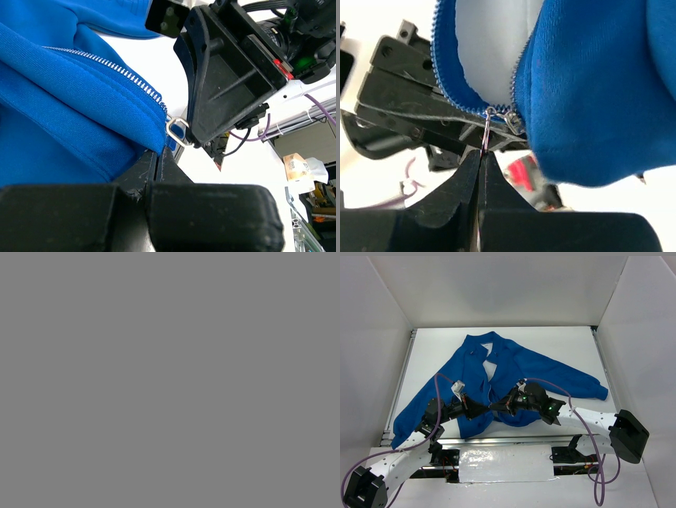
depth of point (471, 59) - 0.13 metres
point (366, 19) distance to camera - 0.58 metres
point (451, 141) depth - 0.24 metres
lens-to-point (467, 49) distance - 0.13 metres
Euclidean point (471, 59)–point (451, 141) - 0.11 metres
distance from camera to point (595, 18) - 0.10 metres
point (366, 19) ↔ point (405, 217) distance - 0.64 metres
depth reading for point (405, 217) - 0.04 metres
